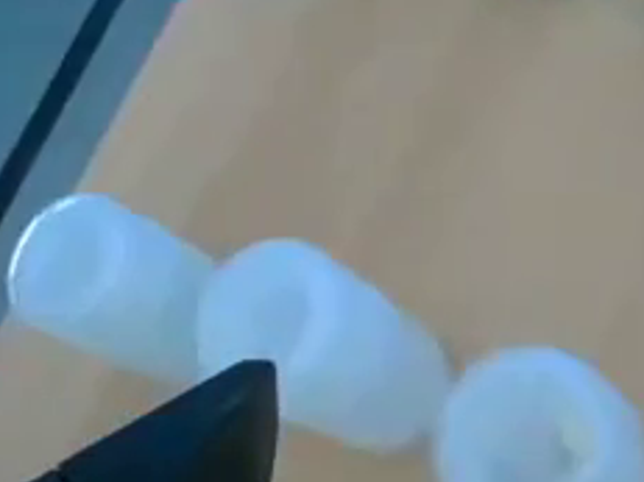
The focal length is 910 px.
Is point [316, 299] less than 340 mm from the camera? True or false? true
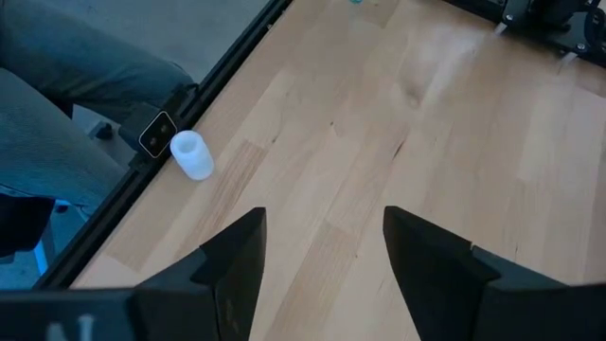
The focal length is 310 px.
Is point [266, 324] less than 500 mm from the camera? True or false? true
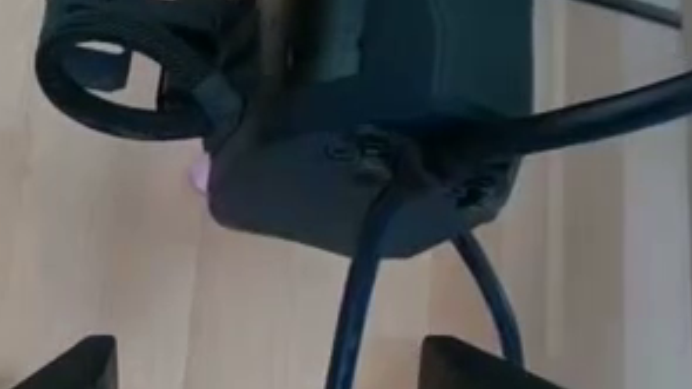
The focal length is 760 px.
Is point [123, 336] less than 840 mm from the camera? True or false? true
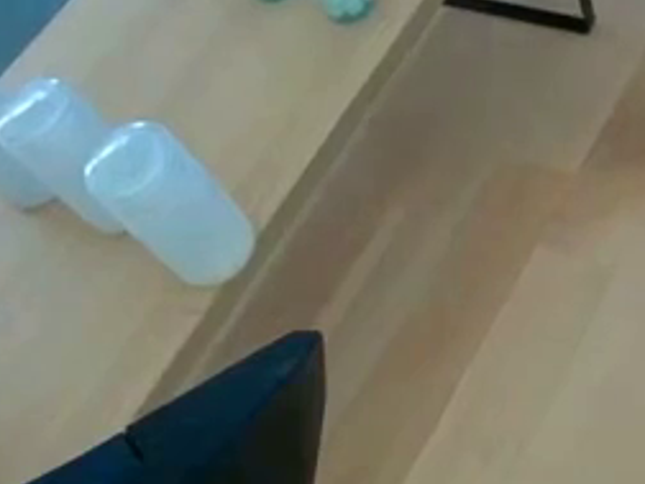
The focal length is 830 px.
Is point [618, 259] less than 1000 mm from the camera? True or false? true
